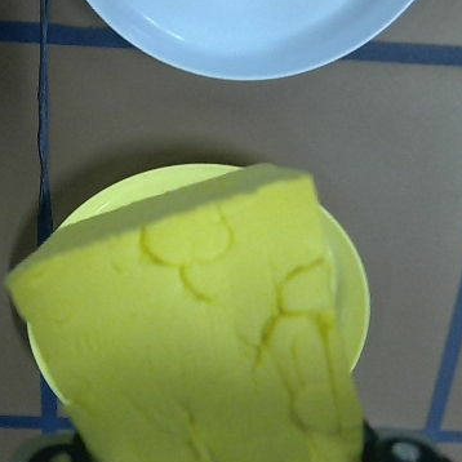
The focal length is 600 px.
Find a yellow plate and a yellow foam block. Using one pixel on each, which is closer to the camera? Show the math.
Yellow plate: at (151, 182), depth ≈ 32.6 cm
Yellow foam block: at (180, 310), depth ≈ 11.3 cm
Compare the depths: 11.3 < 32.6
Closer to the camera: yellow foam block
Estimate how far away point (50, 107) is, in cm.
31.9
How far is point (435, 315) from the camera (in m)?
0.367
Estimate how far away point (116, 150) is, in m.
0.328
